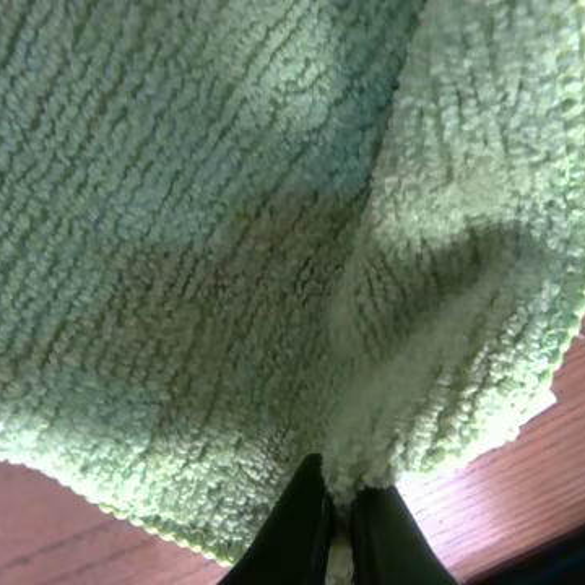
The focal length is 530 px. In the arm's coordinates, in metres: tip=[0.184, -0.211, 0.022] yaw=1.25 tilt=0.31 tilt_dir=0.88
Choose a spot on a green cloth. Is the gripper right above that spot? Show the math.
Green cloth: at (208, 221)
Where the gripper would land: (309, 415)
Offset right in the picture: about -0.015 m
Offset up in the picture: about 0.040 m
Picture right, in the arm's axes = (cos(yaw), sin(yaw)) = (cos(1.25), sin(1.25)) = (0.315, 0.949)
Picture up, in the arm's axes = (-sin(yaw), cos(yaw)) = (-0.949, 0.315)
Move = offset right * picture right + offset up * picture up = -0.015 * (0.315, 0.949) + 0.040 * (-0.949, 0.315) = (-0.043, -0.002) m
Goal = tip + move = (0.184, -0.211) + (-0.043, -0.002) = (0.141, -0.213) m
Distance to move = sqrt((-0.043)^2 + (-0.002)^2) = 0.043 m
Lined up (within 0.02 m)? 0.043 >= 0.02, so no
